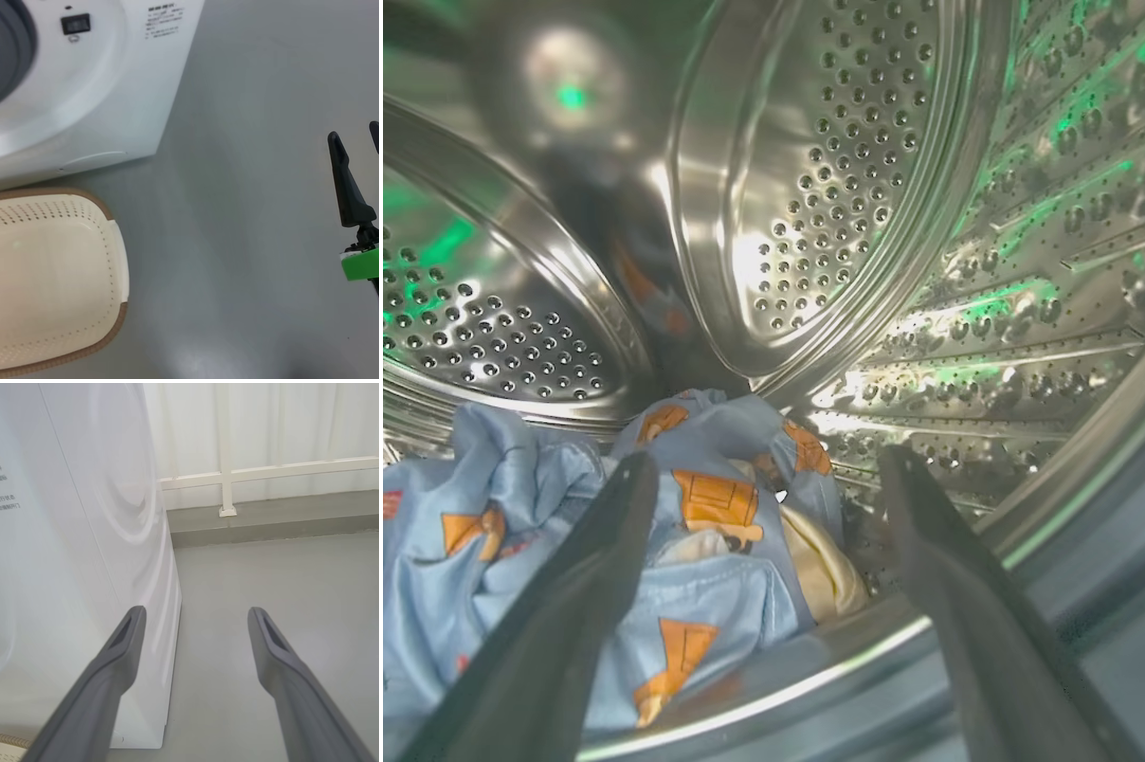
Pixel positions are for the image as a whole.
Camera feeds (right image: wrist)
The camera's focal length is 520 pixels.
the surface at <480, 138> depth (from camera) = 29.1 cm.
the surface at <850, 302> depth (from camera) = 37.3 cm.
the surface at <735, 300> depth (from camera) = 37.0 cm.
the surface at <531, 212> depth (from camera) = 32.1 cm.
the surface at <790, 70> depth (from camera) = 29.6 cm.
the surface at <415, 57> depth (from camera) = 25.5 cm.
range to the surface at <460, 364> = 34.4 cm.
